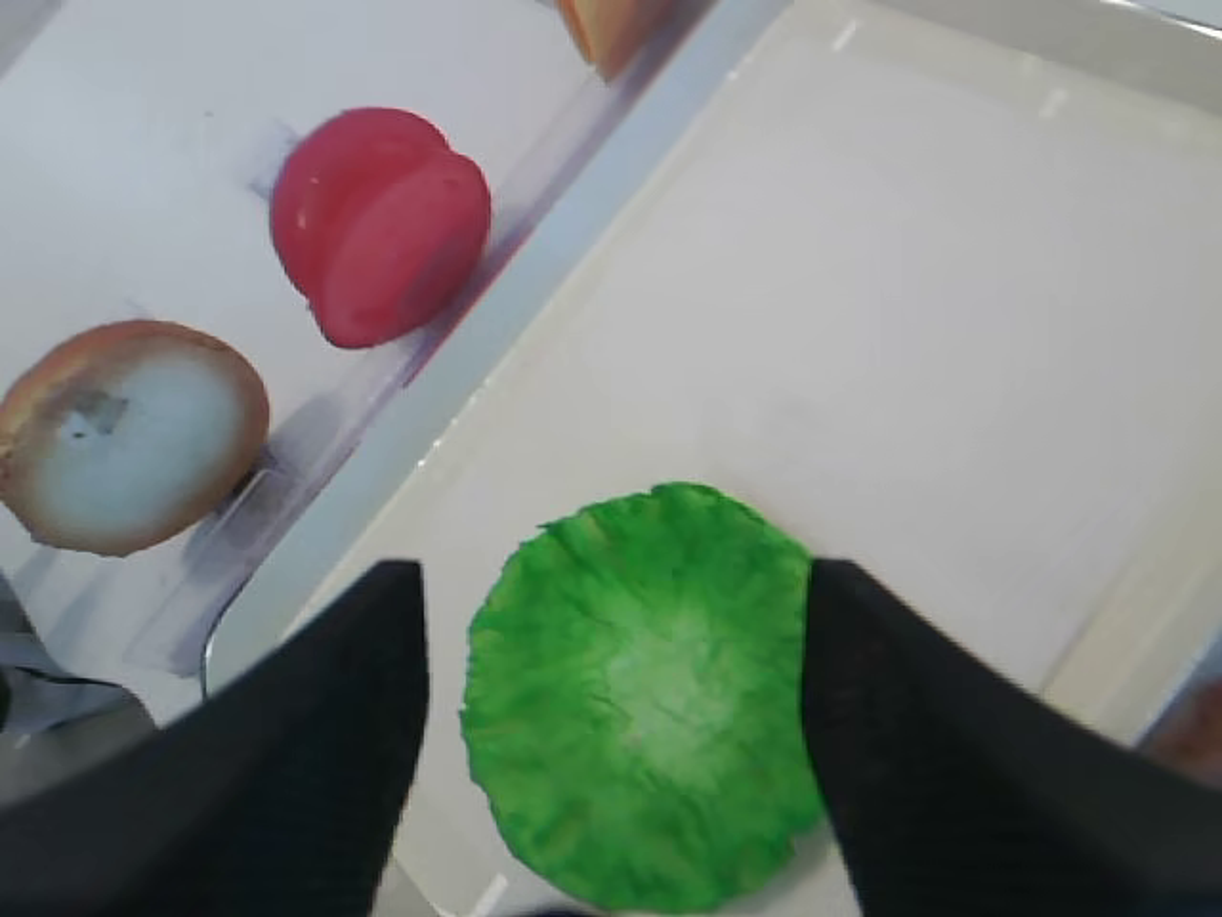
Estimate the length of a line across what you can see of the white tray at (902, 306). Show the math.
Physical span ≈ 21.5 cm
Edges: (597, 248), (1041, 687)
Span in the image = √((1041 − 597)² + (687 − 248)²) = 624 px
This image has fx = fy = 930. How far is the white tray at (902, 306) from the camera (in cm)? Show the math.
Depth = focal length × physical span ÷ span in the image = 930 × 21.5 ÷ 624 = 32.0 cm
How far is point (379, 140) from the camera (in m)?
0.32
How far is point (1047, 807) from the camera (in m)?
0.07
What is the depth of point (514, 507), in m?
0.34
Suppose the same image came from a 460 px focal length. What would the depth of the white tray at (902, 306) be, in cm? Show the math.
Depth = focal length × physical span ÷ span in the image = 460 × 21.5 ÷ 624 = 15.8 cm
